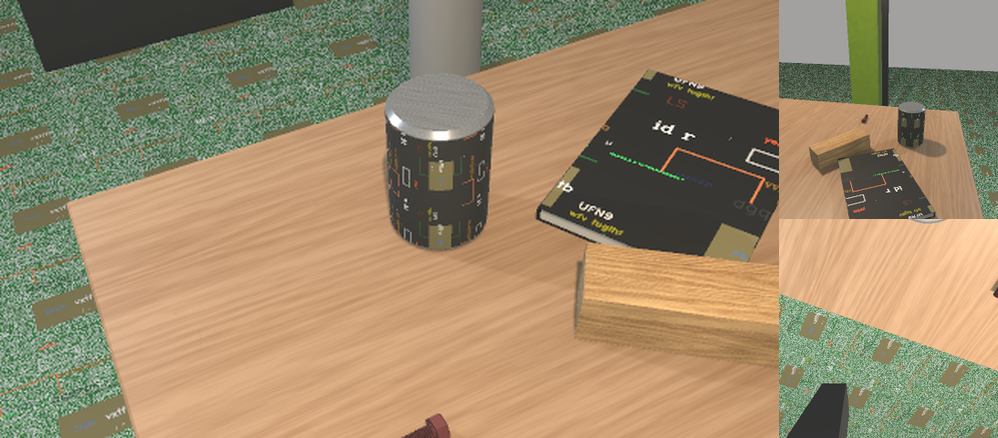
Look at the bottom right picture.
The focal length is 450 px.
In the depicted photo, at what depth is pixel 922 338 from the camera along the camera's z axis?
0.645 metres

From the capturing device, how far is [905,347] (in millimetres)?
1673

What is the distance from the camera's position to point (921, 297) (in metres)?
0.599

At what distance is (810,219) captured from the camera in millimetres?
531
